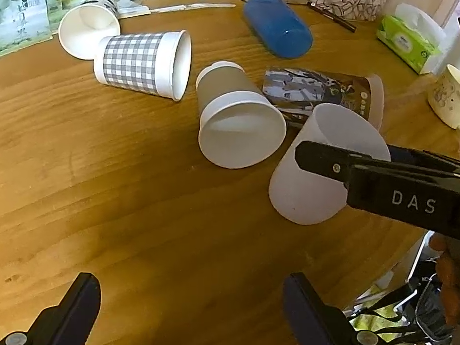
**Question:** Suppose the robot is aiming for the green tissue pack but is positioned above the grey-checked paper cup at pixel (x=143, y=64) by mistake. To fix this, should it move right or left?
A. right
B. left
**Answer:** A. right

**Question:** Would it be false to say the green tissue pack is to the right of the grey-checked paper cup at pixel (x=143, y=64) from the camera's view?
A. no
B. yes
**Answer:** A. no

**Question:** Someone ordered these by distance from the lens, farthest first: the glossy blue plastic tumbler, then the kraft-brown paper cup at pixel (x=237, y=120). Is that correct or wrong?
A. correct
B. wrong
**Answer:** A. correct

